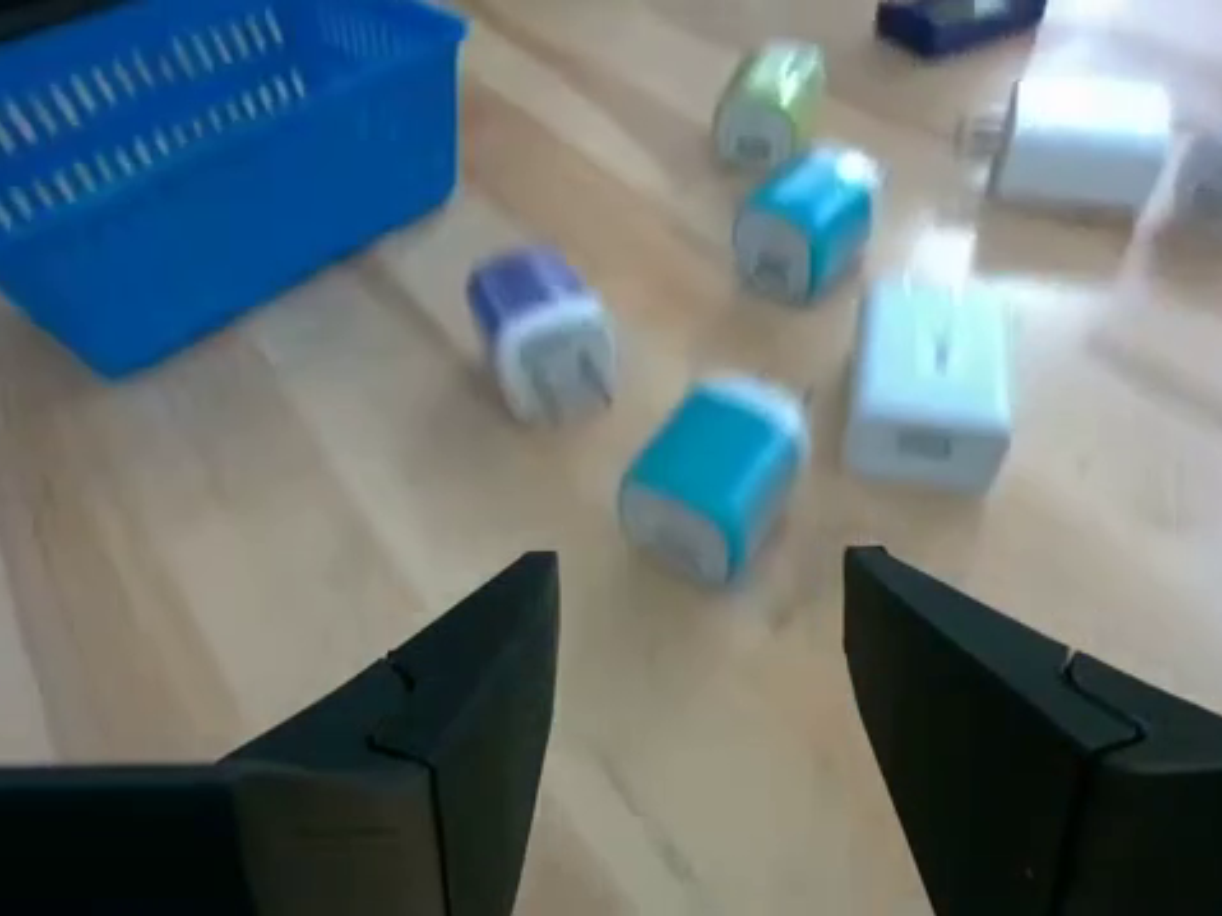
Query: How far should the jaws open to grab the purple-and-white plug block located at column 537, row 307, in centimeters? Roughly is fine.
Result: Best guess: 3 centimeters.
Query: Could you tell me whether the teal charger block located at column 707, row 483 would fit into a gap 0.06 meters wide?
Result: Yes
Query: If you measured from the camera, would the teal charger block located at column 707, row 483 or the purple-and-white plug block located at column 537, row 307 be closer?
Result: The teal charger block is closer to the camera.
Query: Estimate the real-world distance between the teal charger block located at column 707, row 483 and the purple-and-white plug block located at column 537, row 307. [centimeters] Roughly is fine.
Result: Just about 7 centimeters.
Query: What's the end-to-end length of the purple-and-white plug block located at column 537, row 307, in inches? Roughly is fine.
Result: Approximately 2 inches.
